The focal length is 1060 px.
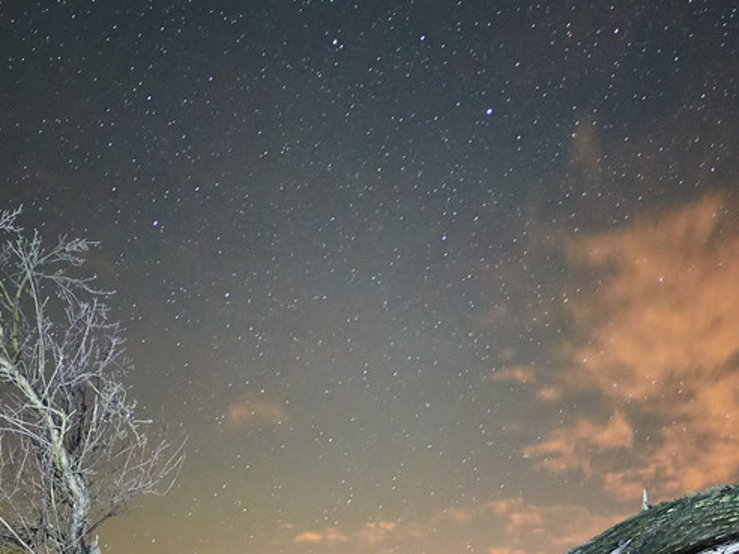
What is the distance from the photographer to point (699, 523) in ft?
67.1

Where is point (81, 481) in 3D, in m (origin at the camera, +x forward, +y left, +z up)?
(21.05, 5.76, -4.12)

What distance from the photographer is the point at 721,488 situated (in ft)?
77.5

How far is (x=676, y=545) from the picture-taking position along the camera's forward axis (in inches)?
749

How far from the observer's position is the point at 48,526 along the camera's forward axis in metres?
20.6

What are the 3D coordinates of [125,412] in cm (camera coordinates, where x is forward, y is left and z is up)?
(2123, 491, -275)

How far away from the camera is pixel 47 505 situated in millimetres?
20705

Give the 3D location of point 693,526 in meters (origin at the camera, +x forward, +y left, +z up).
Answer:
(20.41, -6.33, -4.89)

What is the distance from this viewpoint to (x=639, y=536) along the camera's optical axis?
73.2ft

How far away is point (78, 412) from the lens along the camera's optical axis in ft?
69.9

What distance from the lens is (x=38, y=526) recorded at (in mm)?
20653

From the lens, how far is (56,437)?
20.9 meters
